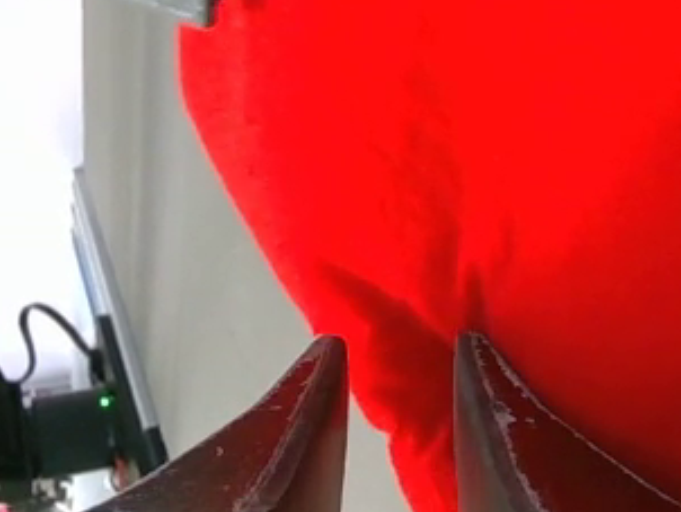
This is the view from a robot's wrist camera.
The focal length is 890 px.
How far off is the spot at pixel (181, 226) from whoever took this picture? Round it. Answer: approx. 48 centimeters
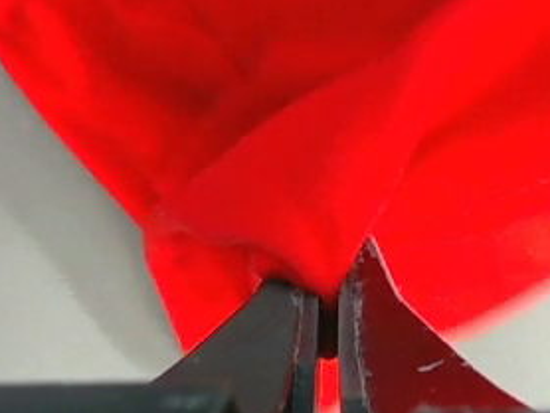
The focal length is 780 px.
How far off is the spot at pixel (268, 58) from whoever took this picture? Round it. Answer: approx. 25 centimeters
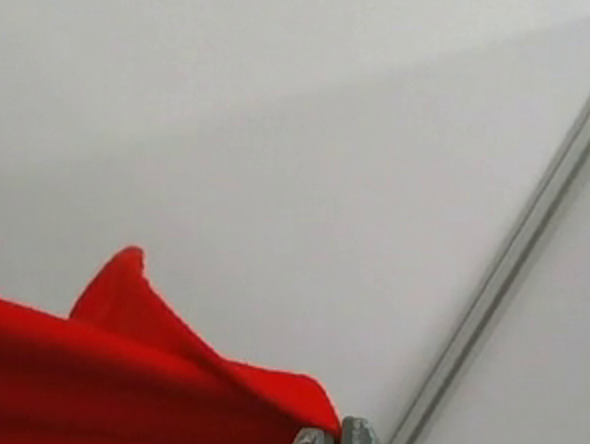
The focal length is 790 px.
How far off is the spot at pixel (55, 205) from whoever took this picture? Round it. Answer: approx. 83 centimeters
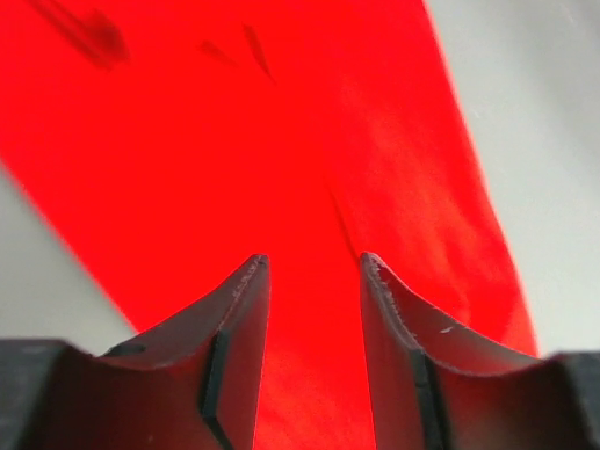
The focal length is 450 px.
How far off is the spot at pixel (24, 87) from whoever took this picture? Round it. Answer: approx. 18 centimeters
